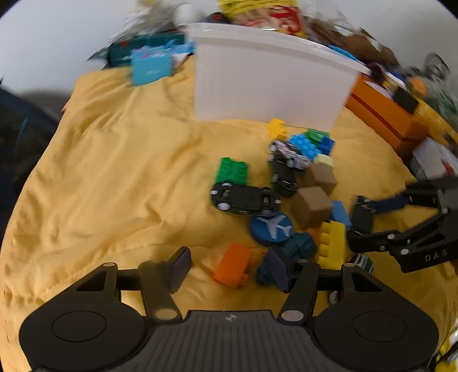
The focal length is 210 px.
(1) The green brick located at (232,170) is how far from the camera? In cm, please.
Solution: 21.4 cm
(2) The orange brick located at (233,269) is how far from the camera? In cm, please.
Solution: 15.7 cm
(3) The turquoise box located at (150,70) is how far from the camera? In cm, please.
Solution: 35.4 cm
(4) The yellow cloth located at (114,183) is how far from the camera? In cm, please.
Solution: 20.0 cm
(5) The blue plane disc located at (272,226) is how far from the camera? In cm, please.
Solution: 19.1 cm
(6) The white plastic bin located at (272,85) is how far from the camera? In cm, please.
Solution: 25.7 cm
